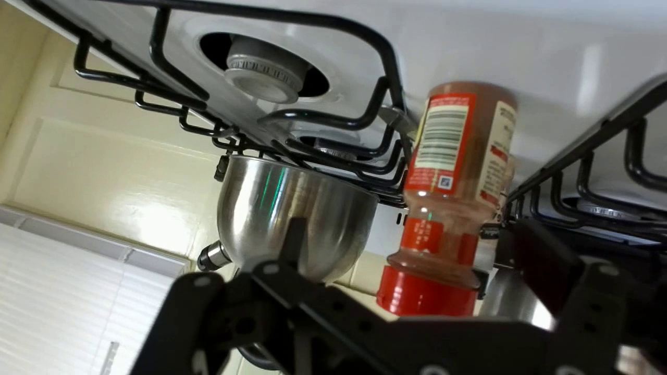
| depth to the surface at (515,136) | 231 millimeters |
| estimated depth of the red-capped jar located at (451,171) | 173 millimeters |
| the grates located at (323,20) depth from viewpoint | 163 millimeters |
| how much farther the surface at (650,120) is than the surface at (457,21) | 53 millimeters |
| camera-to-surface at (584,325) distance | 85 millimeters |
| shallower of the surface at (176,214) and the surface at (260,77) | the surface at (260,77) |
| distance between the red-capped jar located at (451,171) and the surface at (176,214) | 962 millimeters |
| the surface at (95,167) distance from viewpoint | 1119 millimeters |
